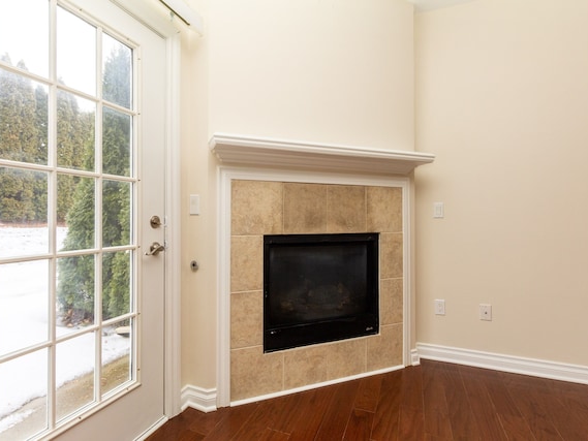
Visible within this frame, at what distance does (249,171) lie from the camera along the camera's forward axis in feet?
5.59

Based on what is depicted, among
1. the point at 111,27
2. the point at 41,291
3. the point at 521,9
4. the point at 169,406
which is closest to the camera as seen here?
the point at 41,291

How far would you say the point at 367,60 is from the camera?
1976 mm

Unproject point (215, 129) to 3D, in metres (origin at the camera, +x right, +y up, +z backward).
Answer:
(-0.43, 0.50, -1.62)

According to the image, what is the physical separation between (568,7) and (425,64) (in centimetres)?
88

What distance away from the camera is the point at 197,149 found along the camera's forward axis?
1636 mm

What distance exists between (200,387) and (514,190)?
7.81 feet

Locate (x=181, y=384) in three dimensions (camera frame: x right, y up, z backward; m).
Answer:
(-0.62, -0.90, -1.63)

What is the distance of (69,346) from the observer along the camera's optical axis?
112 centimetres

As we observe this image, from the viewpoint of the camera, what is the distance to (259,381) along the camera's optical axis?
1723mm

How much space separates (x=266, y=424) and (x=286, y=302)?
643 mm

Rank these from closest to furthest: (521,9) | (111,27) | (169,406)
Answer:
(111,27), (169,406), (521,9)

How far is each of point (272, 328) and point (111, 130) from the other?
1.33 meters

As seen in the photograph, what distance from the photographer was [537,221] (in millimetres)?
2052

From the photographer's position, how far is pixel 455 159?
2.23 metres

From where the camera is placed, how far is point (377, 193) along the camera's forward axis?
2052 millimetres

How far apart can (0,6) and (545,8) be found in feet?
9.58

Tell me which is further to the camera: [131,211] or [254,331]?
[254,331]

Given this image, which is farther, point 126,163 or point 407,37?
point 407,37

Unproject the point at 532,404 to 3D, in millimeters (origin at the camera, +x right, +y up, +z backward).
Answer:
(1345, -1036, -1702)

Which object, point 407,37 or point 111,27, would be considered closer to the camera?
point 111,27

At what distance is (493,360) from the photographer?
2.13m

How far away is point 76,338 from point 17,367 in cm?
21
